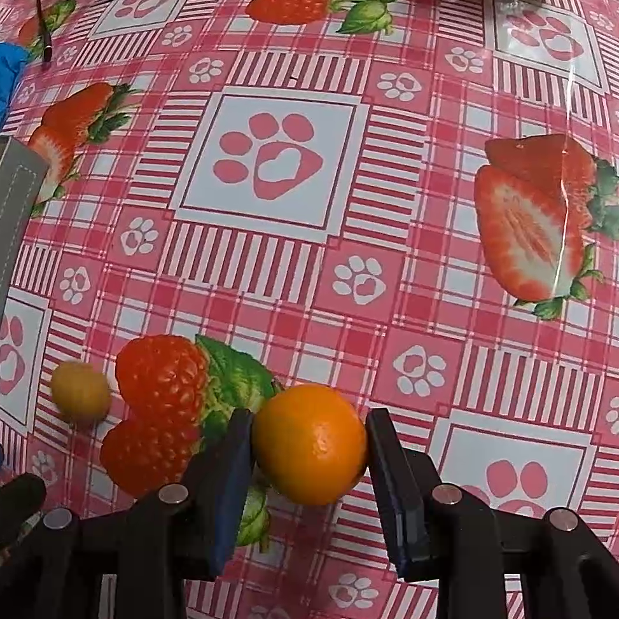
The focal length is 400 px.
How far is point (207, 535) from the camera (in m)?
0.070
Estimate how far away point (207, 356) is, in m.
0.151
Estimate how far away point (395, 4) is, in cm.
16.0
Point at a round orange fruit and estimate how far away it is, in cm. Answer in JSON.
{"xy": [307, 457], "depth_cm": 10.1}
